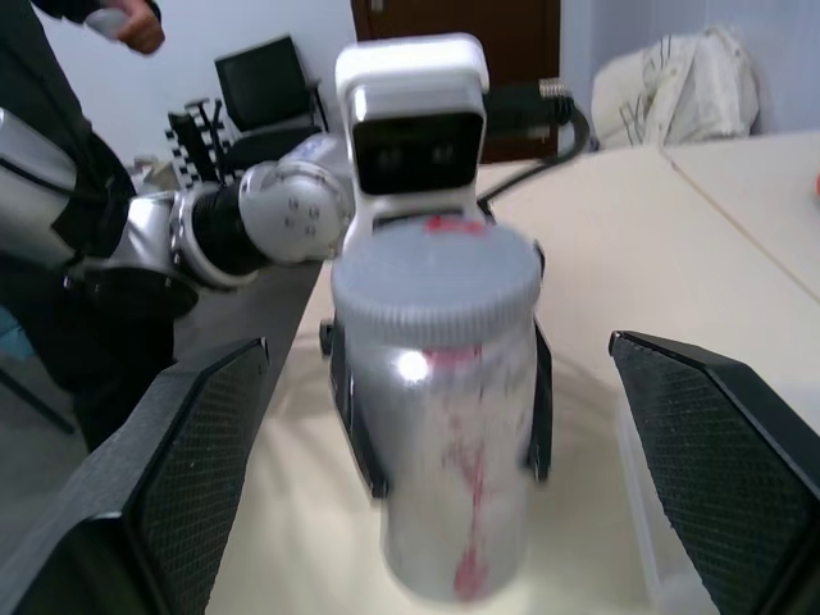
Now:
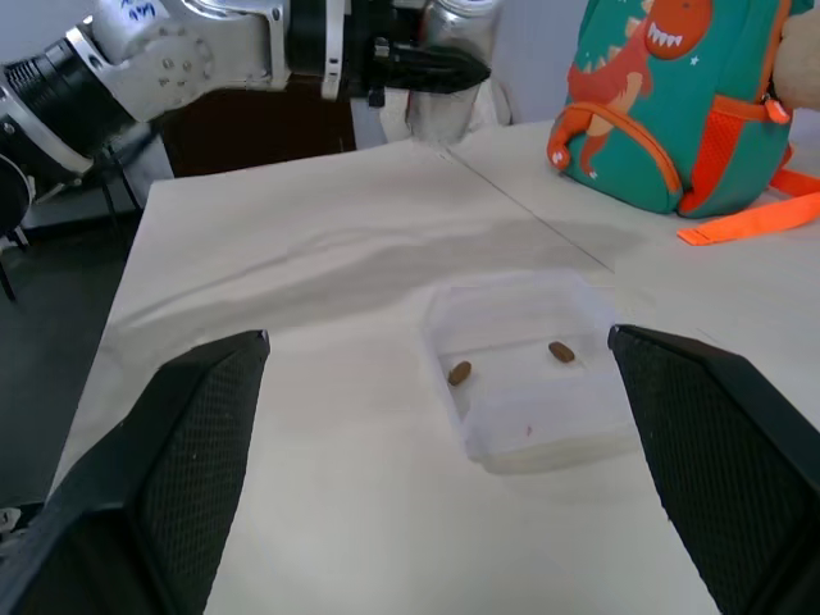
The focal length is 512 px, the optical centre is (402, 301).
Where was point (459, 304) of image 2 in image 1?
hidden
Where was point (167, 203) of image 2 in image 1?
hidden
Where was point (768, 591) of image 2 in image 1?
on the gripper
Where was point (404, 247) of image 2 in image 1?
[608, 291]
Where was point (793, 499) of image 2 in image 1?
on the gripper
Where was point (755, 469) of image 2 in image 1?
on the gripper
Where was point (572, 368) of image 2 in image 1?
out of view
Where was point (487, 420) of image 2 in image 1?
hidden
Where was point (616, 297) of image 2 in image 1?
out of view
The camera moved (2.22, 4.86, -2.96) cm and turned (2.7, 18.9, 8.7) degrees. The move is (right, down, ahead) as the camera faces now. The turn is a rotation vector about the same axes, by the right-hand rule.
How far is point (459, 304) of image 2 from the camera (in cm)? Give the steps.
In image 1: hidden, so can't triangulate
Depth by eye ≈ 39.9 cm
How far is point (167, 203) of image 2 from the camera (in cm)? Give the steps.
In image 1: hidden, so can't triangulate
Depth by eye ≈ 62.5 cm
